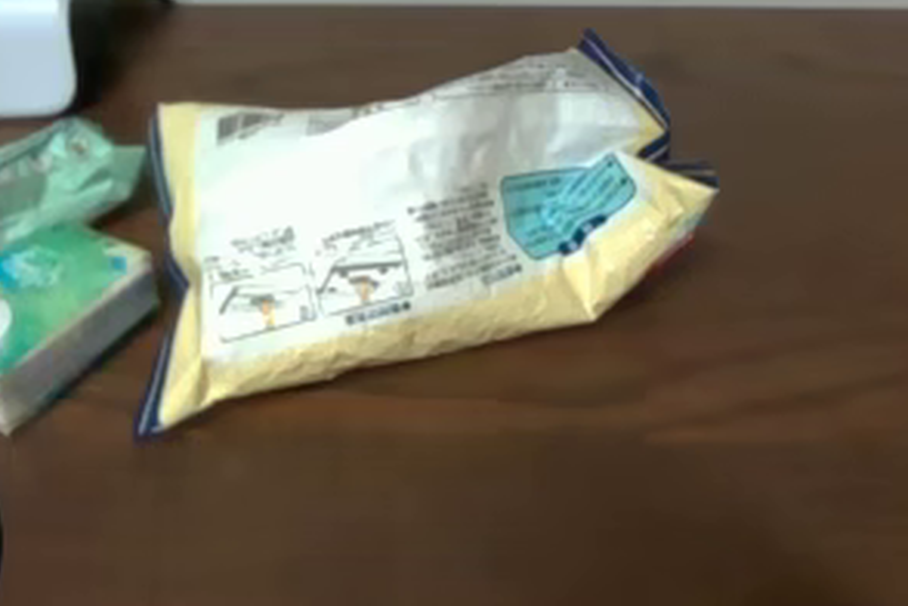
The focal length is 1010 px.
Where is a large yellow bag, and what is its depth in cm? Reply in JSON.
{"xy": [430, 224], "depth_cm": 33.2}
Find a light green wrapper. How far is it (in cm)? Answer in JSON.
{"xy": [47, 180], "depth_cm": 39.3}
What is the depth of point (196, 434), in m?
0.32
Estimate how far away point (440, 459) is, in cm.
30.7
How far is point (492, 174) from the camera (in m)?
0.34
